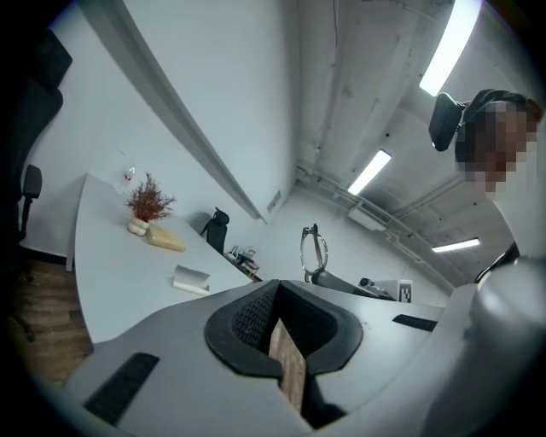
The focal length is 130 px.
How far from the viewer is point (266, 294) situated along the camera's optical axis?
8.6cm

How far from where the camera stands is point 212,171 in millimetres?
1314

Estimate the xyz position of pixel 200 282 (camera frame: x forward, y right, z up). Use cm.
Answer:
(50.8, -35.4, -29.9)

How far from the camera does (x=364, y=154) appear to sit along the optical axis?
2005 mm

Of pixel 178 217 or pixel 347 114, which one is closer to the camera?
pixel 178 217

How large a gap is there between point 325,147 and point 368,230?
2649mm

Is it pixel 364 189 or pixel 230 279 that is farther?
pixel 364 189

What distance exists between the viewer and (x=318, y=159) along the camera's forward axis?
104.18 inches

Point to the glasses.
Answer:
(312, 253)

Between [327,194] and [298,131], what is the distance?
2137mm

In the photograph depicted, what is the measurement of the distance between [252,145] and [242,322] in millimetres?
1676

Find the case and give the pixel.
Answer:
(189, 278)

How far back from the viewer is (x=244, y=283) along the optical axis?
84.2 cm

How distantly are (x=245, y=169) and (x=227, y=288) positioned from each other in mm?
1369

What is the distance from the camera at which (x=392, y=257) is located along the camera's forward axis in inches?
118.49

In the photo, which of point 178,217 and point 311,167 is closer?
point 178,217

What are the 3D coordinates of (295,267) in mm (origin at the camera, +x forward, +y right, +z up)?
(3301, 498, -1320)

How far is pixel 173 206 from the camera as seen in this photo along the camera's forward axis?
1.08 metres

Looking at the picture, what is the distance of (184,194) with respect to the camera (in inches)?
44.76
